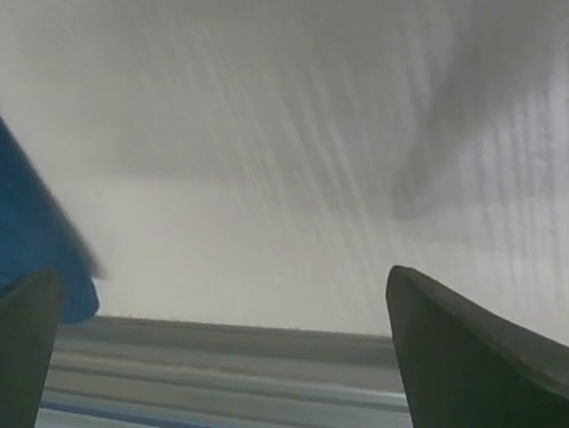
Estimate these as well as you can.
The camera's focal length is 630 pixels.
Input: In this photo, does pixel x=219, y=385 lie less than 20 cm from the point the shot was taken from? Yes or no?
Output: No.
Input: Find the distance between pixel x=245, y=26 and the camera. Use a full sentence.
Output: In camera coordinates, pixel x=245, y=26 has a depth of 12.4 cm.
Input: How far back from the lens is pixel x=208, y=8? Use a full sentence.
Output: Measured from the camera, pixel x=208, y=8 is 12.3 cm away.
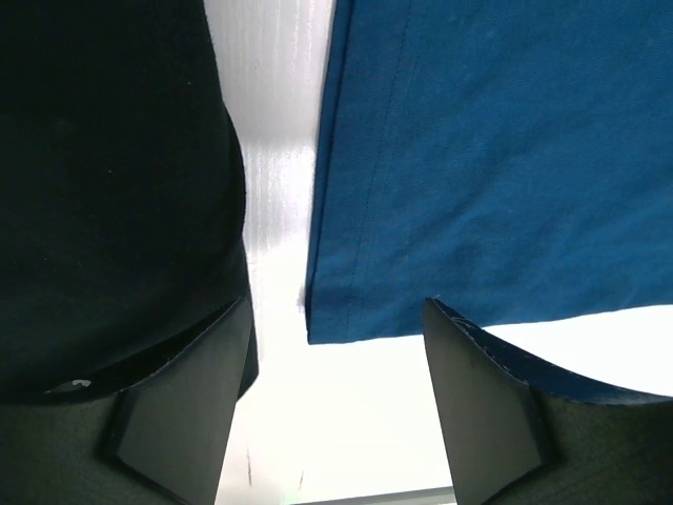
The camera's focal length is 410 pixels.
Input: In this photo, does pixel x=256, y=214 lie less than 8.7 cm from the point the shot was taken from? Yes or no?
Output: No.
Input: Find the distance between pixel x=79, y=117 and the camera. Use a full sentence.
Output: In camera coordinates, pixel x=79, y=117 has a depth of 10.6 cm.
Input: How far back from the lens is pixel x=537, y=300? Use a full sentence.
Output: Measured from the camera, pixel x=537, y=300 is 22.5 cm away.
